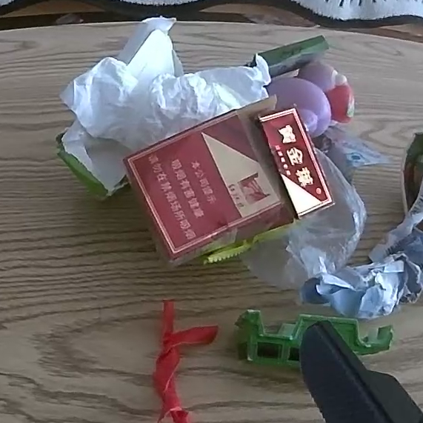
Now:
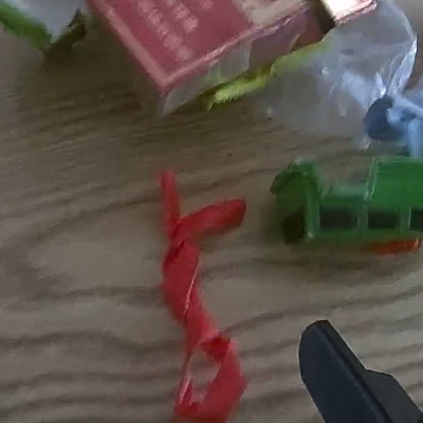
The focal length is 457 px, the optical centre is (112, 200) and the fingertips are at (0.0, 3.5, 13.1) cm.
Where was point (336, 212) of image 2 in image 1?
[270, 346]
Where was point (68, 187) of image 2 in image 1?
[103, 299]
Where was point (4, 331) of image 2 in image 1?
[46, 387]
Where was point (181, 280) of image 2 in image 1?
[165, 372]
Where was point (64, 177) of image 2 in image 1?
[100, 291]
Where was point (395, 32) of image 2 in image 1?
[346, 222]
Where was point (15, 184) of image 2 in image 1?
[67, 290]
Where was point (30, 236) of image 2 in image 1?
[73, 329]
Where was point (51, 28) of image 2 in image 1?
[106, 186]
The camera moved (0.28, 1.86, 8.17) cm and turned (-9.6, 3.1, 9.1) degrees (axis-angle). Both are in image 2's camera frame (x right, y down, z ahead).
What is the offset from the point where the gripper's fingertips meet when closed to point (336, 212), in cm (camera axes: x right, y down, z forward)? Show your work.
In image 1: (270, 346)
Lens distortion: noticeable, but triangulation still works here
With the camera's turn undone = (270, 346) rotated by (9.6, -3.1, -9.1) degrees = (252, 241)
Shift in x = 252 - 336 = -84 px
Pixels from centre = 252 - 112 = 140 px
Depth = (focal length × move right - pixels from centre × move ahead) / shift = (457 × 0.28 - 140 × 8.17) / (-84) = (127.96 - 1143.8) / (-84) = -1015.84 / (-84) = 12.1 cm
Right of the camera ≈ 6.5 cm
Down from the camera ≈ 0.3 cm
Offset = (right, down, depth) - fingertips = (6.5, 0.3, 12.1) - (0.0, 3.5, 13.1) = (6.5, -3.2, -1.0) cm
Between the fingers? no
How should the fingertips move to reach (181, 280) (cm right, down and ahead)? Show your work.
In image 1: (165, 372)
Lens distortion: too large to triangulate
Estimated depth ≈ 13.8 cm
Right of the camera = (x - centre x) × depth / focal length = (181 - 112) × 13.8 / 457 = 2.1 cm
Down from the camera = (y - centre y) × depth / focal length = (280 - 200) × 13.8 / 457 = 2.4 cm
Offset = (right, down, depth) - fingertips = (2.1, 2.4, 13.8) - (0.0, 3.5, 13.1) = (2.1, -1.1, 0.7) cm
Between the fingers? maybe
